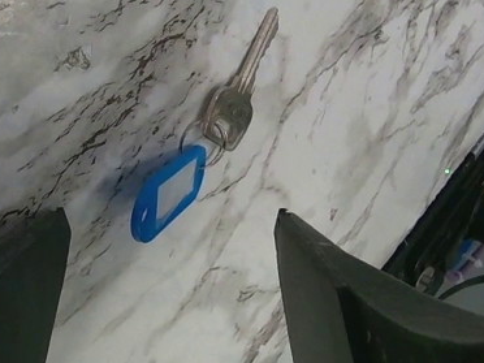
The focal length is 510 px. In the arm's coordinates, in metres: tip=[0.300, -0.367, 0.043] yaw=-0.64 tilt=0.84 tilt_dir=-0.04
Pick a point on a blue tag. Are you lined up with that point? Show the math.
Blue tag: pixel (169, 189)
Going straight down, the gripper lands at: (150, 214)
Gap right in the picture ~ 0.012 m
Gap up in the picture ~ 0.003 m
Picture right, in the arm's axes = (cos(yaw), sin(yaw)) = (cos(-0.64), sin(-0.64)) = (0.802, -0.597)
Picture up, in the arm's axes = (-sin(yaw), cos(yaw)) = (0.597, 0.802)
Move = gap right * picture right + gap up * picture up = 0.012 * (0.802, -0.597) + 0.003 * (0.597, 0.802) = (0.011, -0.005) m
Goal = tip + move = (0.300, -0.367) + (0.011, -0.005) = (0.311, -0.372) m
Distance to move = sqrt(0.011**2 + (-0.005)**2) = 0.012 m
Lined up (within 0.02 m)? 0.012 < 0.02, so yes
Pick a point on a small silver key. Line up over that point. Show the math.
Small silver key: pixel (228, 117)
Going straight down, the gripper lands at: (150, 214)
Gap right in the picture ~ 0.045 m
Gap up in the picture ~ 0.017 m
Picture right, in the arm's axes = (cos(yaw), sin(yaw)) = (cos(-0.64), sin(-0.64)) = (0.802, -0.597)
Picture up, in the arm's axes = (-sin(yaw), cos(yaw)) = (0.597, 0.802)
Move = gap right * picture right + gap up * picture up = 0.045 * (0.802, -0.597) + 0.017 * (0.597, 0.802) = (0.046, -0.013) m
Goal = tip + move = (0.300, -0.367) + (0.046, -0.013) = (0.346, -0.380) m
Distance to move = sqrt(0.046**2 + (-0.013)**2) = 0.048 m
Already lined up (within 0.02 m)? 0.048 >= 0.02, so no
